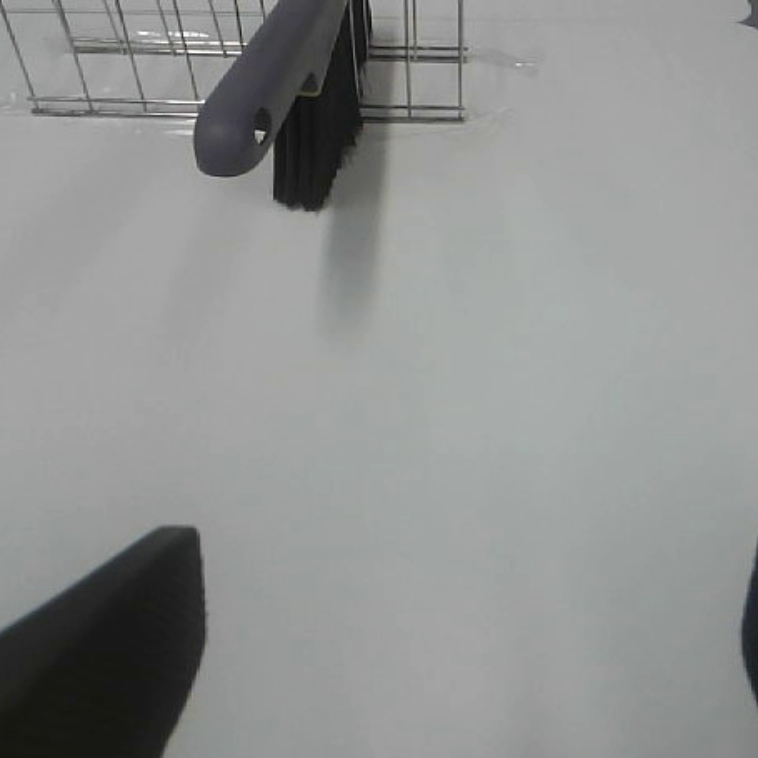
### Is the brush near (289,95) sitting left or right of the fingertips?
Left

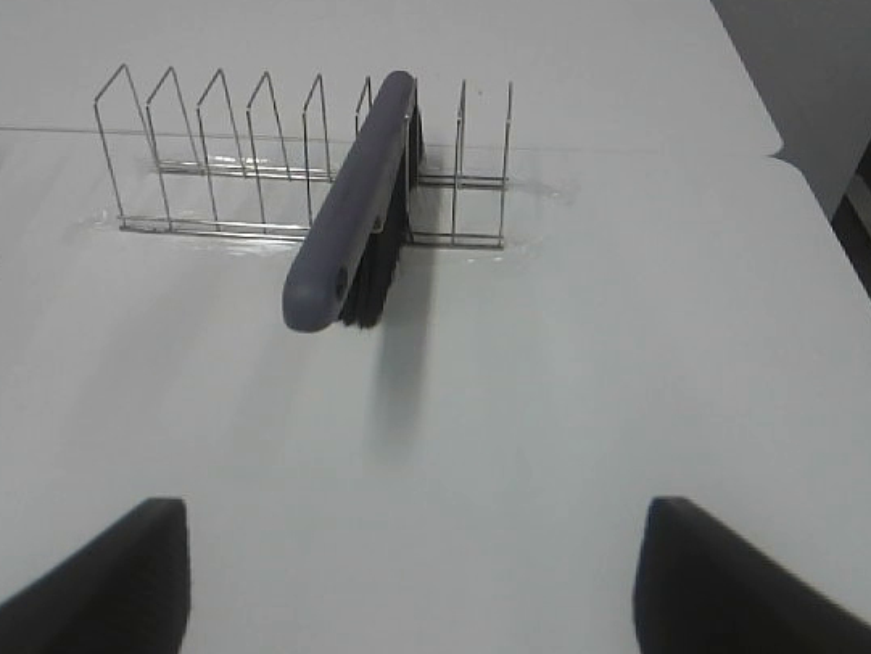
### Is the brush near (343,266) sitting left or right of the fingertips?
Left

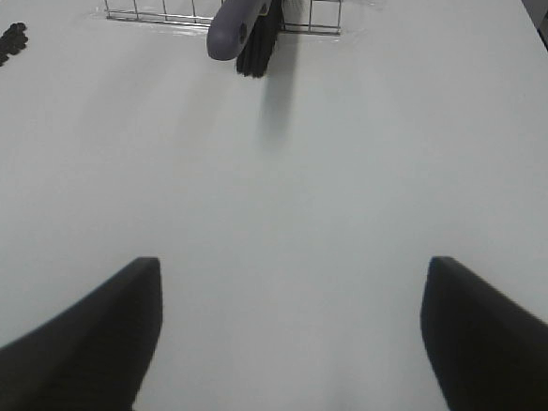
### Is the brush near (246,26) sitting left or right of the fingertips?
Left

